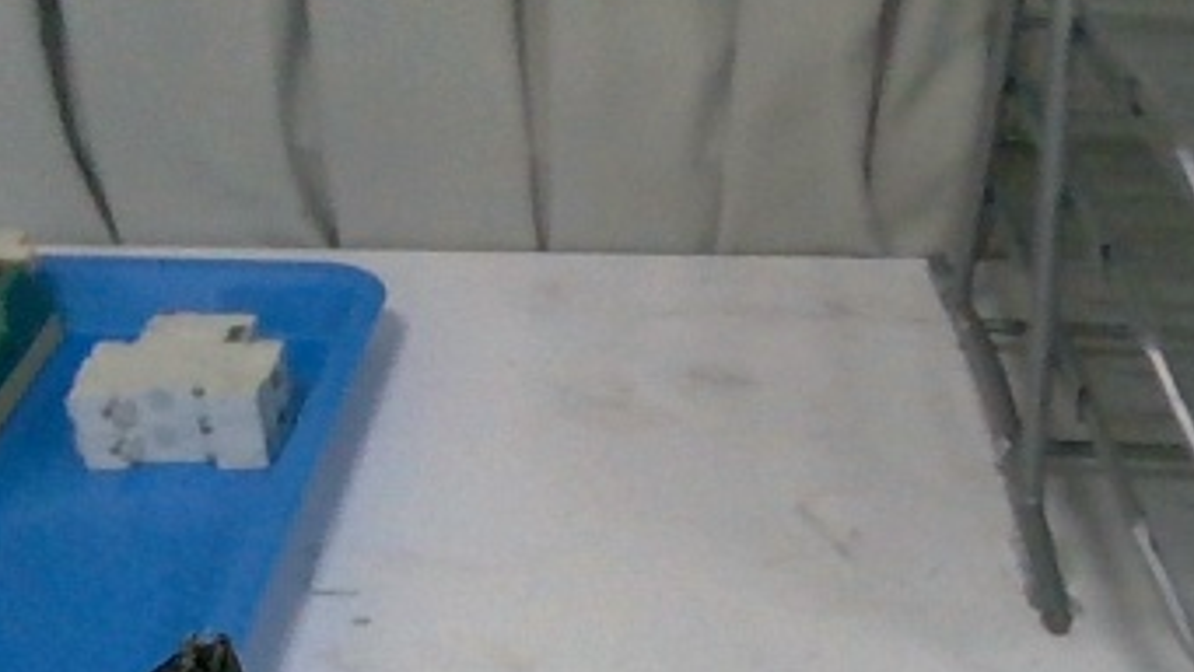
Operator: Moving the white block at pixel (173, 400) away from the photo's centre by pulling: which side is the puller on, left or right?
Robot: Left.
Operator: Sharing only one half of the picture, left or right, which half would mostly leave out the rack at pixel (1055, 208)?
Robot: Left.
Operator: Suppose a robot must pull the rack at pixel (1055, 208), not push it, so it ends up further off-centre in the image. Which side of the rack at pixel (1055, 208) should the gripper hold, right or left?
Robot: Right.
